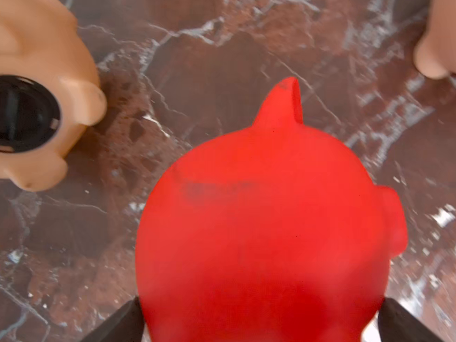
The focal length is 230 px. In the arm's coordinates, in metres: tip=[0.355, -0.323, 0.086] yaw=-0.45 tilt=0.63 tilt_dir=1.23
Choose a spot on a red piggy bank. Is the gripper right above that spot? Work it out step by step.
Red piggy bank: at (261, 242)
Spot straight below the gripper: (258, 312)
Error right in the image ~ 0.003 m
Error up in the image ~ 0.028 m
Image right, in the arm's axes = (cos(yaw), sin(yaw)) = (cos(-0.45), sin(-0.45)) = (0.900, -0.435)
Image up, in the arm's axes = (-sin(yaw), cos(yaw)) = (0.435, 0.900)
Move = error right * image right + error up * image up = 0.003 * (0.900, -0.435) + 0.028 * (0.435, 0.900) = (0.015, 0.024) m
New position = tip + move = (0.355, -0.323) + (0.015, 0.024) = (0.370, -0.299) m
Distance to move = sqrt(0.015**2 + 0.024**2) = 0.028 m
Lined up (within 0.02 m)? 0.028 >= 0.02, so no
